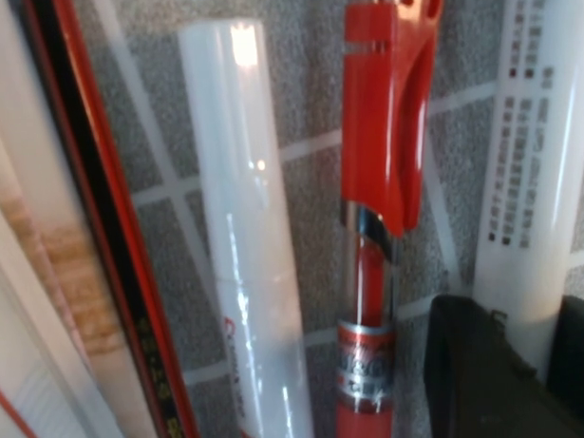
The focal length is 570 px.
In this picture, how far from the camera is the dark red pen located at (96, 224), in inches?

4.1 in

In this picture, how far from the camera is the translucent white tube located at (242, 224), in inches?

3.8 in

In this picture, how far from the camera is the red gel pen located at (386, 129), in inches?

3.9 in

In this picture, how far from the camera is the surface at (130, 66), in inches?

4.0 in

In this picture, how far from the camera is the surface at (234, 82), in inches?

3.6 in

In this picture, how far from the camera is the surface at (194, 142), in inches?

4.1 in

